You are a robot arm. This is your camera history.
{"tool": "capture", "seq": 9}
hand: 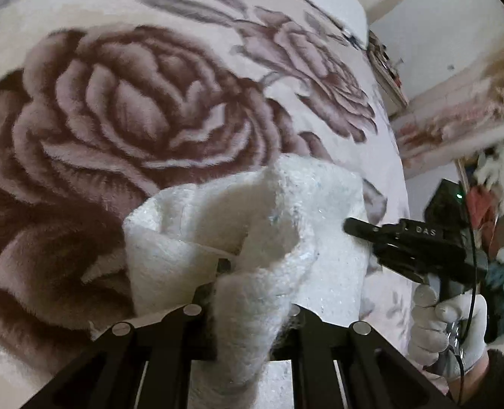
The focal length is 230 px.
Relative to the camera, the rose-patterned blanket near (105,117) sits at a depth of 7 in.
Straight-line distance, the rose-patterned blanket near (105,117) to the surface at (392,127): 65 in.
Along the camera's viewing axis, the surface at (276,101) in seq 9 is 13 in out.
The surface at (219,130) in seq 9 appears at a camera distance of 10 in.
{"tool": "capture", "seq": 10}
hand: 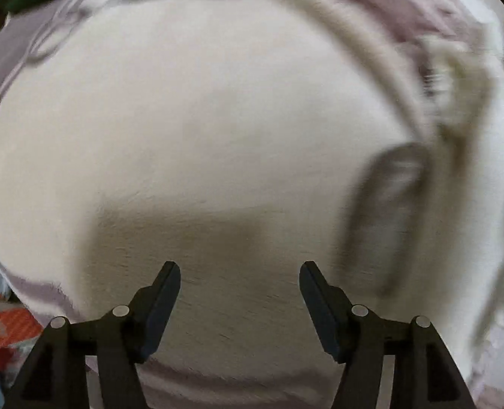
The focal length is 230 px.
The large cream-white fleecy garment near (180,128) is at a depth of 5 in.
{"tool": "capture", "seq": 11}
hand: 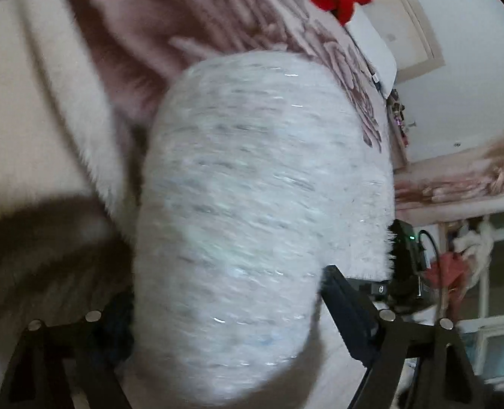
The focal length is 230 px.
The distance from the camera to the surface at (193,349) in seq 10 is 5 in.
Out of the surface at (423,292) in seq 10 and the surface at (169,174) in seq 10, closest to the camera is the surface at (169,174) in seq 10.
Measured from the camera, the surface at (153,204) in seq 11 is 3 in away.
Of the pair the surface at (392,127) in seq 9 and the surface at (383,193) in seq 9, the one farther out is the surface at (392,127) in seq 9.
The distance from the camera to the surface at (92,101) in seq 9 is 7 in.
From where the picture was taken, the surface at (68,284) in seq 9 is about 5 in away.
